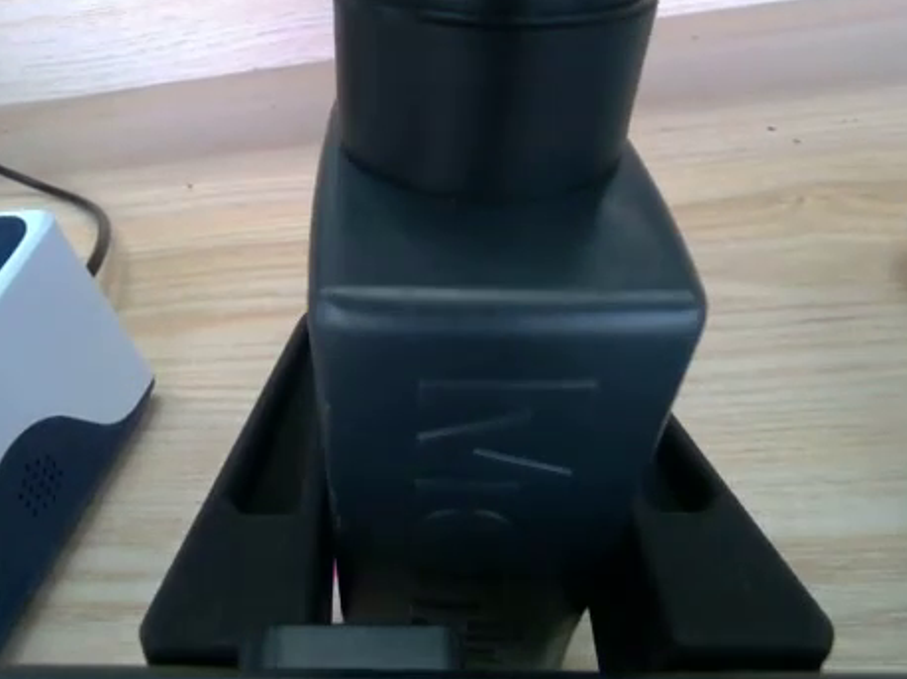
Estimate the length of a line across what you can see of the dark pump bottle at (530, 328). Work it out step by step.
Real size ≈ 3.4 cm
Edge pixels: (311, 328), (702, 328)
Apparent size = 702 − 311 = 391 px
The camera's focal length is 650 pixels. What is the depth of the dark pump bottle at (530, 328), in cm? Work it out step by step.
Depth = focal length × real size / apparent size = 650 × 3.4 / 391 = 5.7 cm
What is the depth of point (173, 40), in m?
0.432
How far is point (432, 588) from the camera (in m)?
0.082
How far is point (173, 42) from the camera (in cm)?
43.3
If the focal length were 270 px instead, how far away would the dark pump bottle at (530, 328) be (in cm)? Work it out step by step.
Depth = focal length × real size / apparent size = 270 × 3.4 / 391 = 2.3 cm
